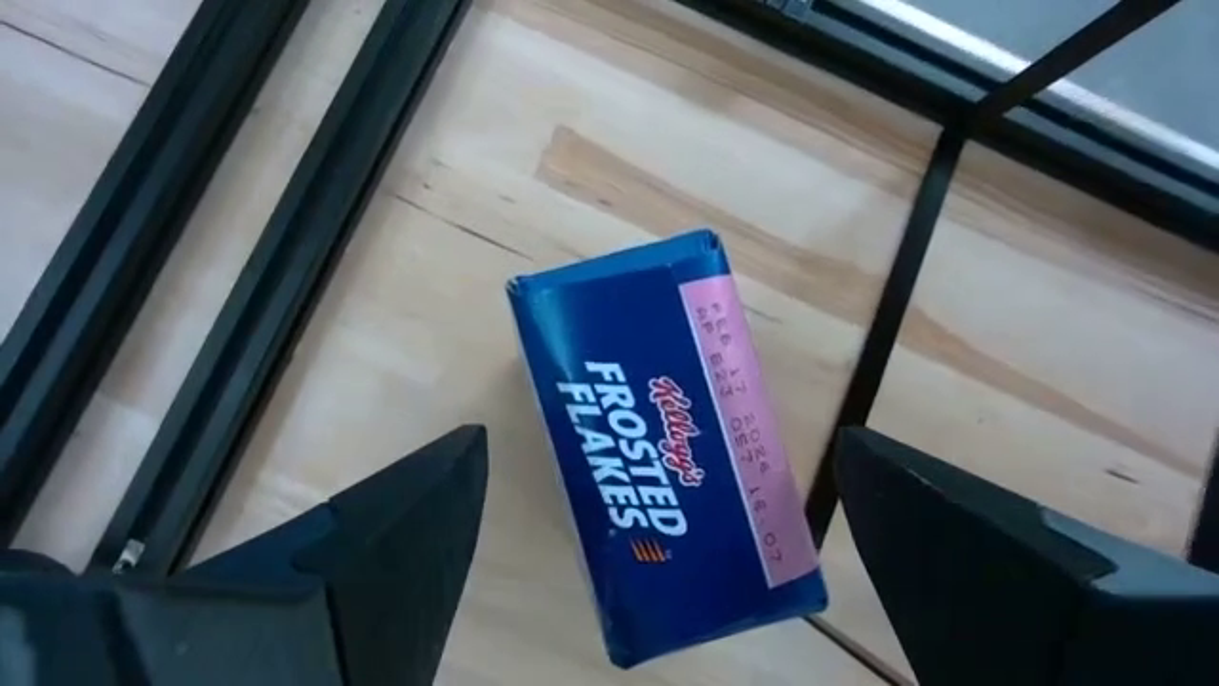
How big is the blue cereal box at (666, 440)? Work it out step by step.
Physical size ≈ 6.7 cm
Endpoints: (614, 254), (722, 636)
Size in the image = √((722 - 614)² + (636 - 254)²) = 397 px
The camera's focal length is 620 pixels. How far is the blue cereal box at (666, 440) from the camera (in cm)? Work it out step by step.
Distance = focal length × physical size / size in the image = 620 × 6.7 / 397 = 10.5 cm
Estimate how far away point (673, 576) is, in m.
0.103
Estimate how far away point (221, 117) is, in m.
0.212
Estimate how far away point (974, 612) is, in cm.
7.2
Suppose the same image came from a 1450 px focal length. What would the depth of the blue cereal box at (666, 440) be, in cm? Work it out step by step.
Distance = focal length × physical size / size in the image = 1450 × 6.7 / 397 = 24.5 cm
